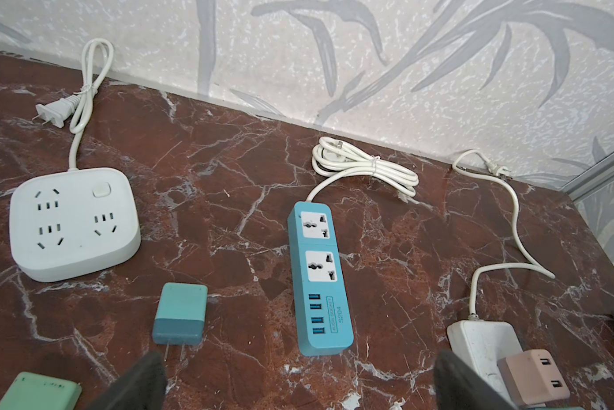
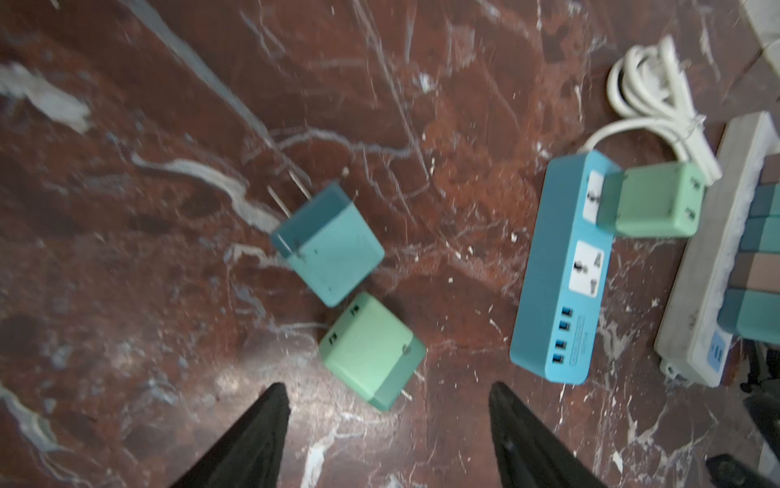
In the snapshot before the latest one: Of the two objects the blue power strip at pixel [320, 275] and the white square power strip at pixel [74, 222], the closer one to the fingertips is the blue power strip.
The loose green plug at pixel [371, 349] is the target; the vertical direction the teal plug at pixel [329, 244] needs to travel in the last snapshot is down.
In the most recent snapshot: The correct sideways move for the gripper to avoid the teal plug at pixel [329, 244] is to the right.
